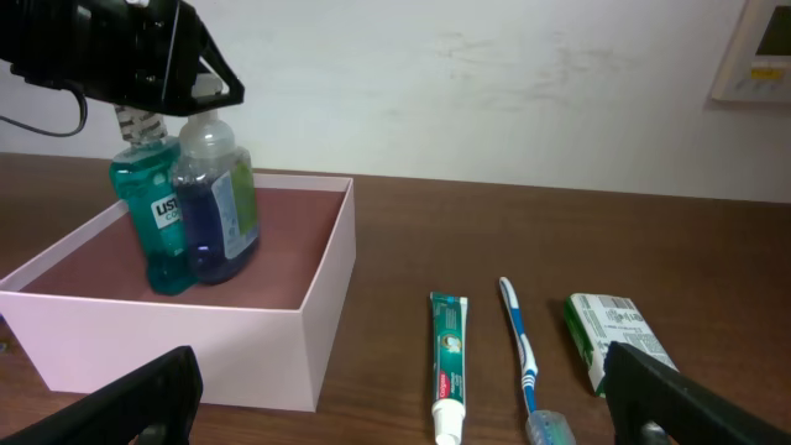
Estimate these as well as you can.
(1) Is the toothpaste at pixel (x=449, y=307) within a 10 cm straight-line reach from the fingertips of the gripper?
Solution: no
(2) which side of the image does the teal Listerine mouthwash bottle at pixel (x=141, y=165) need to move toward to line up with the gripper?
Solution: right
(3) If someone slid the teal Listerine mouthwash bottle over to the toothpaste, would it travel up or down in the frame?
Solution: down
